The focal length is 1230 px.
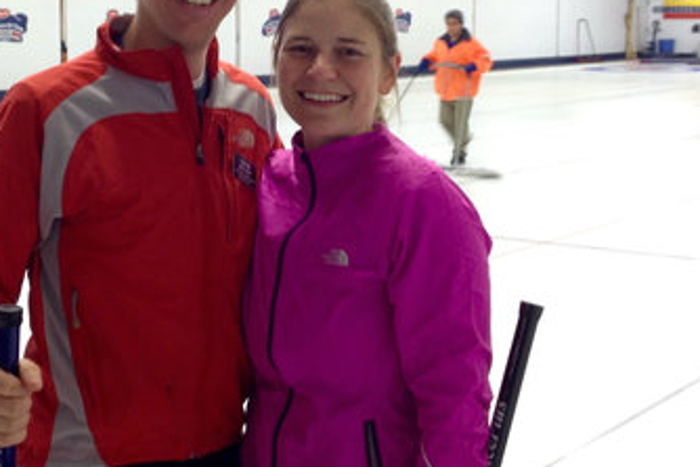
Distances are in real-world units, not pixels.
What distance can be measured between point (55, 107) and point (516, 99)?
75.1ft

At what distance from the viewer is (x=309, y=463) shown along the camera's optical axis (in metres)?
1.79

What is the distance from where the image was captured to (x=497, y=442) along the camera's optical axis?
1.93 meters

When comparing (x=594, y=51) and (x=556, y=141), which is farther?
(x=594, y=51)

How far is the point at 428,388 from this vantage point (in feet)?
5.55

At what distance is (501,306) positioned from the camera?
22.2 ft

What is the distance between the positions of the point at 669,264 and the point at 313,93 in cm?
671

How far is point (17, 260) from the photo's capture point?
1.81 m

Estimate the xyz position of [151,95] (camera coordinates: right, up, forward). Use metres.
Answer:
(-0.31, 0.21, 1.90)

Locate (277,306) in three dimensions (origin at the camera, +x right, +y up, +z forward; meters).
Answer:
(-0.11, -0.11, 1.81)

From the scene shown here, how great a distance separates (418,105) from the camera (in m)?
22.2

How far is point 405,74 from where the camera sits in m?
31.8

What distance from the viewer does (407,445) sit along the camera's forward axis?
1.78m

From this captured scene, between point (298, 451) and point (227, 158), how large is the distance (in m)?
0.48

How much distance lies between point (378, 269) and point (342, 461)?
287 mm

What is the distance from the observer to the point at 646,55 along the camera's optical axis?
145 feet

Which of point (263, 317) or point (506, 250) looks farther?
point (506, 250)

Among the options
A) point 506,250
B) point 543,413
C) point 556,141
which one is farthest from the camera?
point 556,141

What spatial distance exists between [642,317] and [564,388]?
1.47 m

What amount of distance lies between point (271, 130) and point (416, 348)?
60 cm

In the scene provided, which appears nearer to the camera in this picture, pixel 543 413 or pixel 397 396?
pixel 397 396

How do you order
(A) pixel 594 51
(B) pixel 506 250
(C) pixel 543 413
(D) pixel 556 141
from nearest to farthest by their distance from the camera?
1. (C) pixel 543 413
2. (B) pixel 506 250
3. (D) pixel 556 141
4. (A) pixel 594 51

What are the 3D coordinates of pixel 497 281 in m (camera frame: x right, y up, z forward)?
(0.90, -0.29, 7.50)
